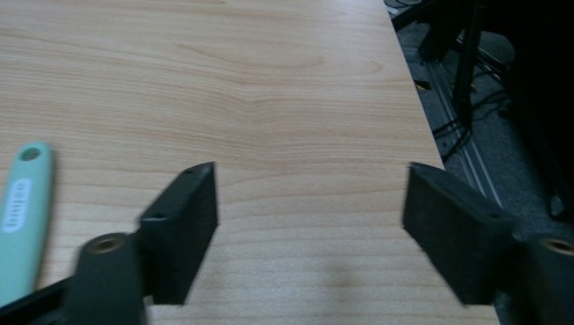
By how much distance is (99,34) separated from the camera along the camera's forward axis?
7.63 inches

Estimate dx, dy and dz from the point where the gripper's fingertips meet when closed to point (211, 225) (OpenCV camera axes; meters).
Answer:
(-0.031, 0.013, -0.023)

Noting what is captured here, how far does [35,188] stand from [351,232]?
0.463 ft

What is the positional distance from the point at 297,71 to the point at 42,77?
0.15 metres

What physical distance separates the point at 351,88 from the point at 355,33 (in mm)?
64

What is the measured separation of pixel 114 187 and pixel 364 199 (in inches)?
4.78

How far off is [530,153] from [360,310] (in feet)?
3.33

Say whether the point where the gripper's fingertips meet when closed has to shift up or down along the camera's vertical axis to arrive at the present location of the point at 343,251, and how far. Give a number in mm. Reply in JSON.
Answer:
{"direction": "down", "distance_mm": 34}

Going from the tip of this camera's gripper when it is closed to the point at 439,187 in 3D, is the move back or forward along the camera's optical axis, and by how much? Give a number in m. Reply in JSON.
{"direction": "back", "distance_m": 0.032}

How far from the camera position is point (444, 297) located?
12.7cm

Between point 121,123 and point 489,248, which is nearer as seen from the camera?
point 489,248

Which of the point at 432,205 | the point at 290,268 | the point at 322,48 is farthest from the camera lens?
the point at 322,48

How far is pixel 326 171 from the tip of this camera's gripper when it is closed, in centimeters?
4.6

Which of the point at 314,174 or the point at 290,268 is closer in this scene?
the point at 290,268

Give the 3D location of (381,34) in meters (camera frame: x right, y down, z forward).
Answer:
(0.075, -0.101, 0.231)

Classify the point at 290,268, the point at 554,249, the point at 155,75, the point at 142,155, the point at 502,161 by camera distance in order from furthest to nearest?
the point at 502,161
the point at 155,75
the point at 142,155
the point at 290,268
the point at 554,249

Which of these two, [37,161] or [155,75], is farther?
[155,75]

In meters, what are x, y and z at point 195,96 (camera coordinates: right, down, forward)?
(-0.054, -0.039, 0.174)

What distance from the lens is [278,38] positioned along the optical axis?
21.3 centimetres

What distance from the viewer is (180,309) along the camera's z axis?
114mm

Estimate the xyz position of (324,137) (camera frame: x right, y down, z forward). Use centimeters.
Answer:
(2.1, -1.4, 16.8)

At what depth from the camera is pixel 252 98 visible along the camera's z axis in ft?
0.59

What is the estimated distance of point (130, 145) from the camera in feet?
0.49

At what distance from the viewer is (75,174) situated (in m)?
0.14

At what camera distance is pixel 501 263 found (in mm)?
66

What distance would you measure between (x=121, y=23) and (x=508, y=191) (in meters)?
0.94

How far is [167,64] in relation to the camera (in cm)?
18.6
